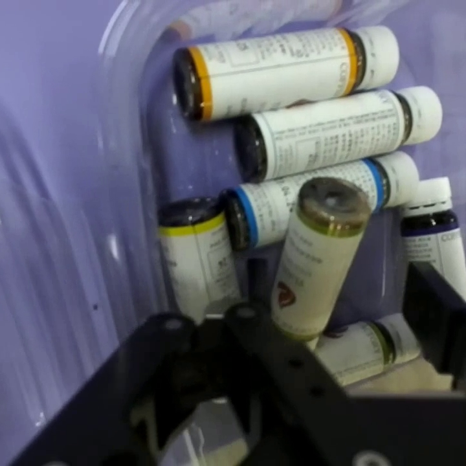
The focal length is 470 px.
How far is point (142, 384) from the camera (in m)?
0.095
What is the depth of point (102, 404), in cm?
9.0
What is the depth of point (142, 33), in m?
0.160
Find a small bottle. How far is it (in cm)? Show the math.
Pixel: (240, 76)
Edge pixels: (282, 34), (291, 105)
Apparent size = √((291 − 282)² + (105 − 34)²) = 72 px
True size ≈ 2.3 cm
Depth = focal length × true size / apparent size = 470 × 2.3 / 72 = 15.0 cm
